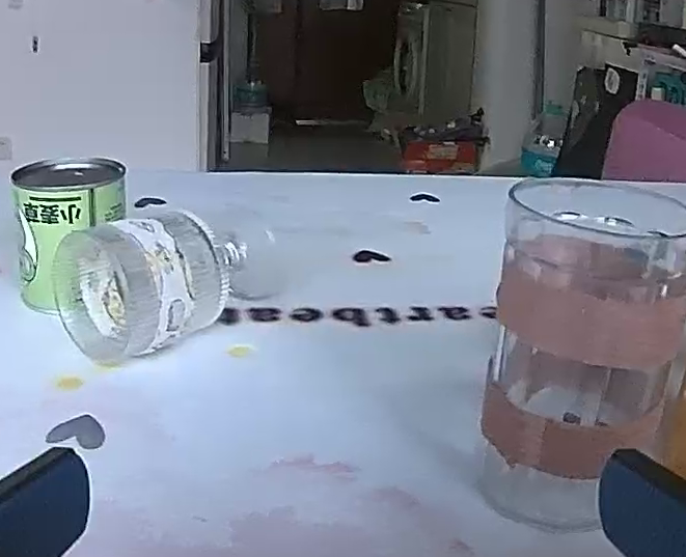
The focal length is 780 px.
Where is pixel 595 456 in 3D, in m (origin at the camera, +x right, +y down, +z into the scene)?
(0.097, 0.069, 0.282)

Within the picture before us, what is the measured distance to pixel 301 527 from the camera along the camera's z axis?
0.30 metres

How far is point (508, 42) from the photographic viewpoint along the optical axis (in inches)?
103.04

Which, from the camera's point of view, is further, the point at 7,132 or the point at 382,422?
the point at 7,132

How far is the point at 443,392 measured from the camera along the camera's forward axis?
40.2cm

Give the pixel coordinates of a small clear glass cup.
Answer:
(144, 284)

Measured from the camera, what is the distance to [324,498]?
0.32m

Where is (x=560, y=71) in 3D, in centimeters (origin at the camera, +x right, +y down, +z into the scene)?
(75.0, -71.3, 253.2)

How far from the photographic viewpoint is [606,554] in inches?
11.23

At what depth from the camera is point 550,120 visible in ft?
7.82

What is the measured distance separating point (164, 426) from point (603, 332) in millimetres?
208

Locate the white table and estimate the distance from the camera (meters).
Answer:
(243, 452), 0.344 meters

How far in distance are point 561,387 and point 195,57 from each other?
2477 millimetres

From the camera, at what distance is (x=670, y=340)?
27.4 cm

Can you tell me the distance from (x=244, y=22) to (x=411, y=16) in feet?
3.12

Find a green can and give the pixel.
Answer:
(66, 224)

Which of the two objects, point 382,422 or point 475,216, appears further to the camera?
point 475,216

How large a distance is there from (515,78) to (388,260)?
2252mm

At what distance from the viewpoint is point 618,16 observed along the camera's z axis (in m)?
1.95

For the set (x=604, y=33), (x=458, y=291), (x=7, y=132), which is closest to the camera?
(x=458, y=291)
